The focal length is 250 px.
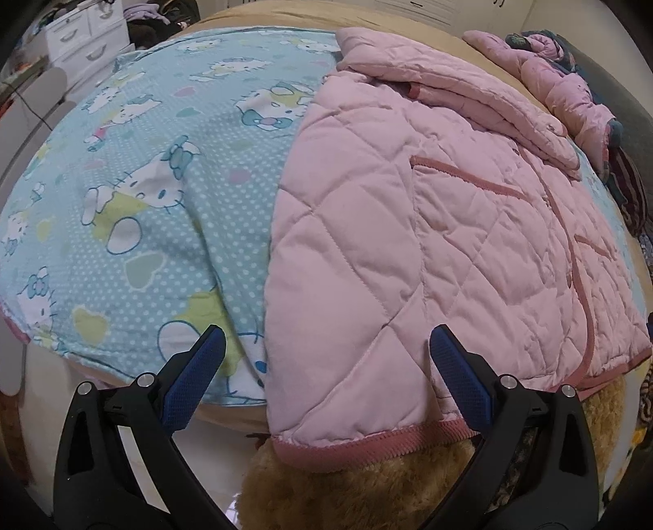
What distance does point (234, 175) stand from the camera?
0.573 feet

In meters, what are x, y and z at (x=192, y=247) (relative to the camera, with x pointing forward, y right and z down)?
(0.142, -0.083, -0.008)

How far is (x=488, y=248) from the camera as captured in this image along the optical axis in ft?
0.481

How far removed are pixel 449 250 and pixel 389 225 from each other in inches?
1.76

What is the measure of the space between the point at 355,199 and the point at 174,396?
4.94 inches

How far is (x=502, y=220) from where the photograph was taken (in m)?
0.158

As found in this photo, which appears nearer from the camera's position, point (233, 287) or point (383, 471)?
point (383, 471)

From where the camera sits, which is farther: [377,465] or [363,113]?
[363,113]

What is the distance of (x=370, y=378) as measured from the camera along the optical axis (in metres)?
0.094

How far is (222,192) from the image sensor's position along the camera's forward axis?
0.166 meters

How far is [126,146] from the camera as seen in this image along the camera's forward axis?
0.591 ft

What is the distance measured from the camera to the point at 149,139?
187mm

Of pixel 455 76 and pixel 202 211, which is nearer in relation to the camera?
pixel 202 211

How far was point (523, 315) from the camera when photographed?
0.431 ft

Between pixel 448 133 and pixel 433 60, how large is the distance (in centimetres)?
16.2

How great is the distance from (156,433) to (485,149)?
12.72 inches

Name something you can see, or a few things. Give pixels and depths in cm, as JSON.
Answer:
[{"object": "pink quilted jacket", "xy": [428, 228], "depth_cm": 14.7}, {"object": "blue cartoon-print sheet", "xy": [163, 171], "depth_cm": 15.8}]

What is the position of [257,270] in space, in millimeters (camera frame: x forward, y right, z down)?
(146, -41, 6)
